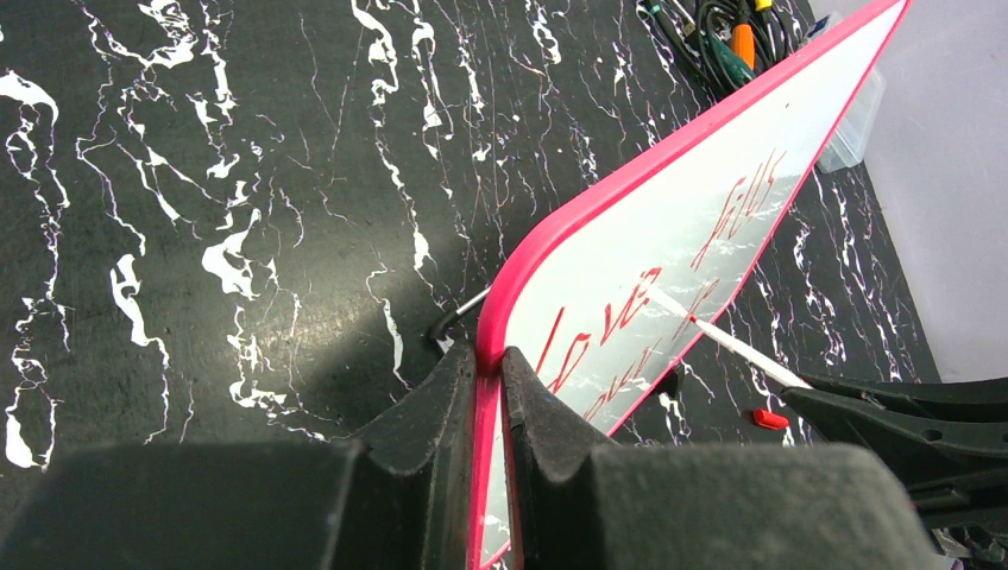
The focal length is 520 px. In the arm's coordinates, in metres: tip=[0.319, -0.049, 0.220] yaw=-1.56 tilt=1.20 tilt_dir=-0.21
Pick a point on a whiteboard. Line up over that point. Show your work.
Whiteboard: at (666, 228)
Where the gripper would land: (330, 391)
Gap right in the image ≈ 0.073 m
Gap up in the image ≈ 0.050 m
Image right, in the arm's axes = (cos(yaw), sin(yaw)) = (cos(-1.56), sin(-1.56)) = (0.011, -1.000)
Image up, in the arm's axes = (-sin(yaw), cos(yaw)) = (1.000, 0.011)
Move = gap right × image right + gap up × image up = 0.073 × (0.011, -1.000) + 0.050 × (1.000, 0.011) = (0.051, -0.072) m
New position = tip + move = (0.319, -0.049) + (0.051, -0.072) = (0.370, -0.121) m
Distance to move = √(0.051² + (-0.072)²) = 0.088 m
Already lined up (within 0.02 m)? 0.088 ≥ 0.02, so no
